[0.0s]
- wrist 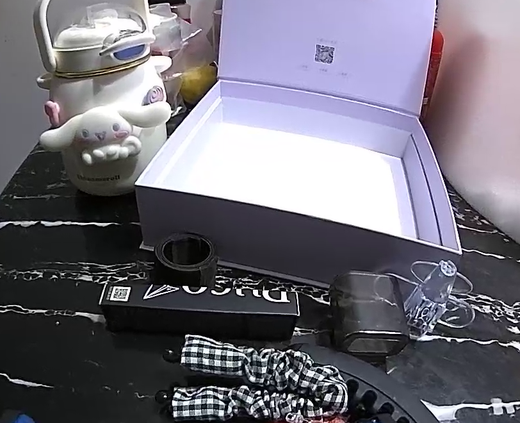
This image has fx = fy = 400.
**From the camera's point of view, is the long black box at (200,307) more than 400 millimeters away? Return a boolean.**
false

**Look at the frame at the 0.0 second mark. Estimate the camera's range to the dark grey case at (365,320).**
213 millimeters

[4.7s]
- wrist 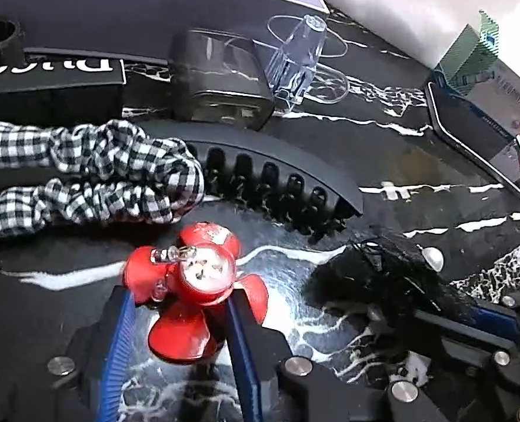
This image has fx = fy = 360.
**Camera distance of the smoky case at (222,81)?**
150 millimeters

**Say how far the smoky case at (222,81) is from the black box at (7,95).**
95 millimeters

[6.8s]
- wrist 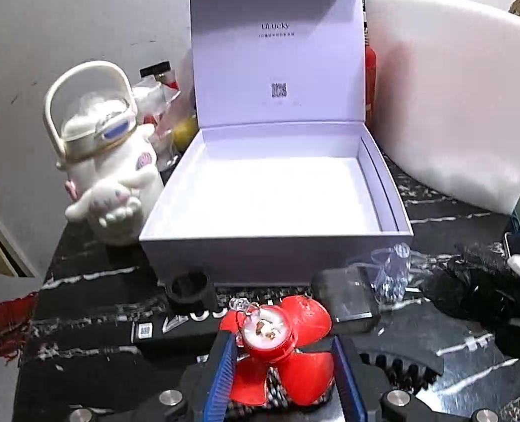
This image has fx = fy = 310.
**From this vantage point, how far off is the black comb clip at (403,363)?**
173 millimeters

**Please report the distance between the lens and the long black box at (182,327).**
208 millimeters

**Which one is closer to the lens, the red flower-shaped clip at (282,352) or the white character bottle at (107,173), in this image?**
the red flower-shaped clip

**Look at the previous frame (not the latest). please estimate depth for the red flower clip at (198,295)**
110 millimeters

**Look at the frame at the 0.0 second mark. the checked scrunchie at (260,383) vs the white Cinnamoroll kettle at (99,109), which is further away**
the white Cinnamoroll kettle

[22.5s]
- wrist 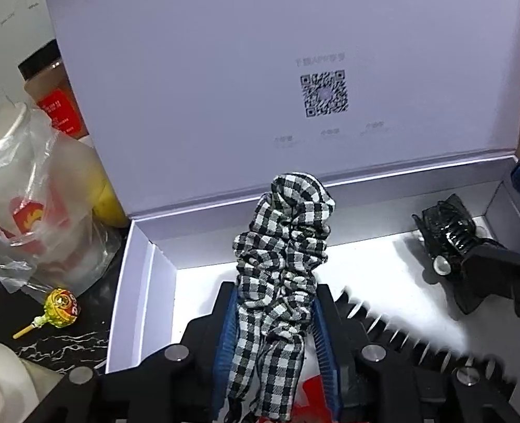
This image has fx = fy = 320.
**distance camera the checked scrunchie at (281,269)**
114 millimeters

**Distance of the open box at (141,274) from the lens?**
162 millimeters

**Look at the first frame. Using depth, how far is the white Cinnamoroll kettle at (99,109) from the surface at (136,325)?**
158 millimeters

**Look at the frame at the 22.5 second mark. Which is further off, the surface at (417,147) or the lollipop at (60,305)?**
the lollipop at (60,305)

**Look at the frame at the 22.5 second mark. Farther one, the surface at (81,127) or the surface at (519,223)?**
the surface at (81,127)

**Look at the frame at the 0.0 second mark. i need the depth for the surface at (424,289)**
232 millimeters

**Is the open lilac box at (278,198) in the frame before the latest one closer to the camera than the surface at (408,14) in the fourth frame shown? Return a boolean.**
false

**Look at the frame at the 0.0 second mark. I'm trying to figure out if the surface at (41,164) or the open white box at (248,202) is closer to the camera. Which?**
the open white box at (248,202)

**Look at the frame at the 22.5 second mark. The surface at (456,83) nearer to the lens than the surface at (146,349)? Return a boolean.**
true

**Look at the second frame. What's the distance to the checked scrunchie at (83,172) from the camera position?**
118 millimeters

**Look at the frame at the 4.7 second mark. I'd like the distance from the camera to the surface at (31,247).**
117 millimeters

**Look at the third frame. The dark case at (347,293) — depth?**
207 millimeters

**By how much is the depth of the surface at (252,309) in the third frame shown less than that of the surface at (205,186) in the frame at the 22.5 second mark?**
43 millimeters

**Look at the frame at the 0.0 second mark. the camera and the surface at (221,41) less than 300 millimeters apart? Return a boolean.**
false

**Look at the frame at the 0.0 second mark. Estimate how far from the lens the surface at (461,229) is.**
354 millimeters

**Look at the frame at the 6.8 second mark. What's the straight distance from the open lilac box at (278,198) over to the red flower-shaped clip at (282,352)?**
268 millimeters

